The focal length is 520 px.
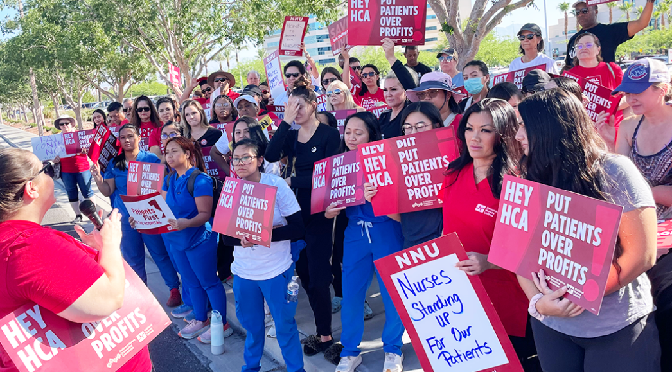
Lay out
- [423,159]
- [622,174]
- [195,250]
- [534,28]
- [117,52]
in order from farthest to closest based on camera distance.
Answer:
[117,52] → [534,28] → [195,250] → [423,159] → [622,174]

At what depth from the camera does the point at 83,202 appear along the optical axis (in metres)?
2.84

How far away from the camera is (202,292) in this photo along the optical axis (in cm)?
504

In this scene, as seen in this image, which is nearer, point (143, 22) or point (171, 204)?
point (171, 204)

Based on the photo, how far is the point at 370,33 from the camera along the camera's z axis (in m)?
6.34

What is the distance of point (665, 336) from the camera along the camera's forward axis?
2.37 m

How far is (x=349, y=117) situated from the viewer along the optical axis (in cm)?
410

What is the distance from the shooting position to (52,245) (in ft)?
7.03

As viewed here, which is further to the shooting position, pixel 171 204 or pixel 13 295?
pixel 171 204

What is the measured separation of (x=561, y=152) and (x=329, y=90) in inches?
155

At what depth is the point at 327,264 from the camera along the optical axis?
4.32 metres

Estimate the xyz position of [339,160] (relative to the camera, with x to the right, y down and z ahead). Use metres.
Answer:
(0.03, -0.19, 4.02)

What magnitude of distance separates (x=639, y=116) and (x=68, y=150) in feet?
26.8

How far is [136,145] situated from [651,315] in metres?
5.50

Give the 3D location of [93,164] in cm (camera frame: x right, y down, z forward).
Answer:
(-290, -25, 621)

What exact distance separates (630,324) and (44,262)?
2393 millimetres

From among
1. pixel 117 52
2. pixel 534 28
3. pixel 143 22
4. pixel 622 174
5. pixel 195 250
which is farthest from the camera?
pixel 117 52

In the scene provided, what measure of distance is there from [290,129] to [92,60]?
22.6 meters

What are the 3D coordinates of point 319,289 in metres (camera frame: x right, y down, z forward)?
(-0.13, 0.85, 4.27)

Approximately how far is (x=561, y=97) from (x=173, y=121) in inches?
209

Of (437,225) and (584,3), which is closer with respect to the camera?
(437,225)

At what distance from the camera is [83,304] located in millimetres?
2162

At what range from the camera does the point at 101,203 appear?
1132cm
